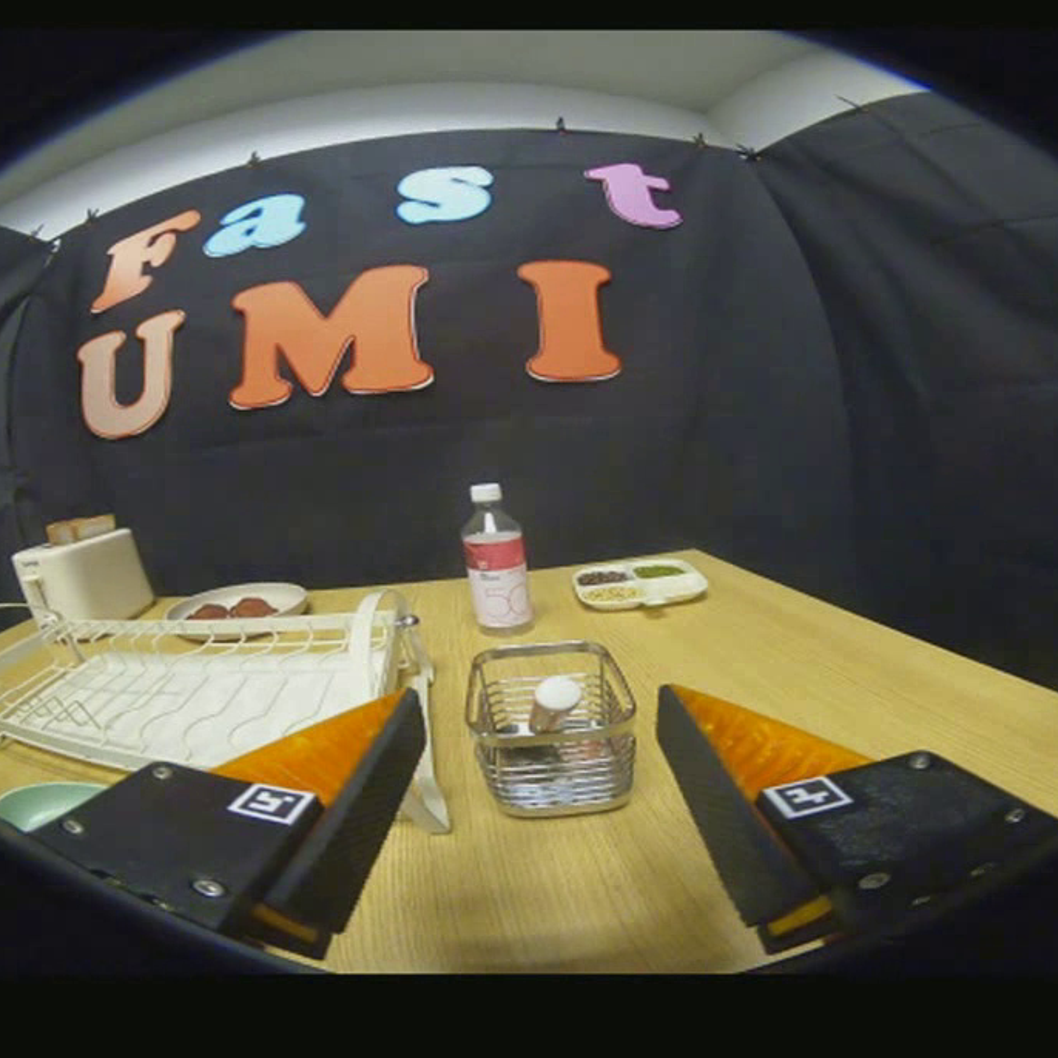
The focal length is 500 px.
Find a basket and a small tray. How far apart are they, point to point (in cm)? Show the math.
Basket: at (562, 770), depth ≈ 23.0 cm
Small tray: at (651, 589), depth ≈ 58.0 cm
Difference across the image ≈ 14.4 cm
Depth difference = 58.0 - 23.0 = 35.0 cm
Straight-line distance = √(difference across the image² + depth difference²) = √(14.4² + 35.0²) = 37.8 cm
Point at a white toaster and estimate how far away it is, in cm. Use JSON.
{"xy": [96, 574], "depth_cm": 50.3}
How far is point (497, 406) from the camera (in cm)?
76.2
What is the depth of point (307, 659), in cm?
43.9
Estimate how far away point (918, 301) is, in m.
0.601
